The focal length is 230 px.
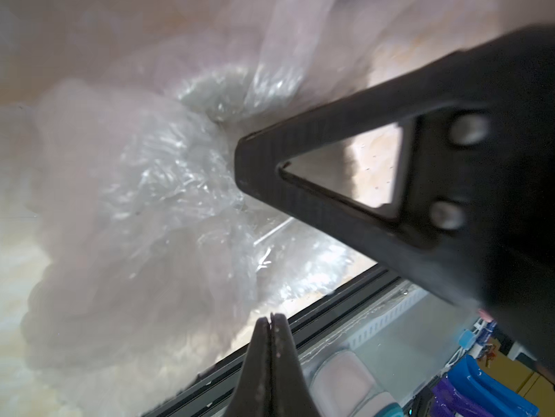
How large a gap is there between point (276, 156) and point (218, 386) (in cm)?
25.2

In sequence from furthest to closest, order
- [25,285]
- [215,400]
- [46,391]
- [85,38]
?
[215,400] > [46,391] > [25,285] > [85,38]

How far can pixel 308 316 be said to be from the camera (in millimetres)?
269

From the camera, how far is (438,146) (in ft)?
0.233

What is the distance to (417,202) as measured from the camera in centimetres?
7.8

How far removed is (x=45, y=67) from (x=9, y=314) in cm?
13.0

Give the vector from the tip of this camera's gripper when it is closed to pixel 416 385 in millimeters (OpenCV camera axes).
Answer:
(335, 347, 487)

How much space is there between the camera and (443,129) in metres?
0.069

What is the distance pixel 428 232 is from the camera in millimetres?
72

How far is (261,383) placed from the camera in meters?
0.064

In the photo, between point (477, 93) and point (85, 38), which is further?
point (85, 38)

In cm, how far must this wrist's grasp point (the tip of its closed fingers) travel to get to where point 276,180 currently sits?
6.0

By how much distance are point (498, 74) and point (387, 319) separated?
387mm

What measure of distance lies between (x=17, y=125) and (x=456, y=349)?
886 millimetres

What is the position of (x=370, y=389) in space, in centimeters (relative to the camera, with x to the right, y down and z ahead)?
(10.9, 20.0, 28.6)

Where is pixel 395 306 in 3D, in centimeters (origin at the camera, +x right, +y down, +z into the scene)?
(17.7, 13.8, 36.5)

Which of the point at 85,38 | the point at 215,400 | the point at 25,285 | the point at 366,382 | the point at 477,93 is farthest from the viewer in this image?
the point at 366,382

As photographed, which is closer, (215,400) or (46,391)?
(46,391)

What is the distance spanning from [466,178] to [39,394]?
26.1 centimetres

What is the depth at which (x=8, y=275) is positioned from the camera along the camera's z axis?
0.120m

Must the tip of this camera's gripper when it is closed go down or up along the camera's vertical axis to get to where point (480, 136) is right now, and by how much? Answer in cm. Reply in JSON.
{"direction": "up", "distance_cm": 6.5}

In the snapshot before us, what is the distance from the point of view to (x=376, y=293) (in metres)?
0.329

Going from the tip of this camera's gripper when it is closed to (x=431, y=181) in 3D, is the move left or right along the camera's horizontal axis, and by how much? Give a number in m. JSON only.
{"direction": "right", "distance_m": 0.052}

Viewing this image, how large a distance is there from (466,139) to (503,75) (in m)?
0.015

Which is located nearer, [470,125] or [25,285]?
[470,125]

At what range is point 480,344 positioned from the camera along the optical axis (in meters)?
0.736

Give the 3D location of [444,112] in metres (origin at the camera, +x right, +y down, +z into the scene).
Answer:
(0.047, -0.026, 0.068)
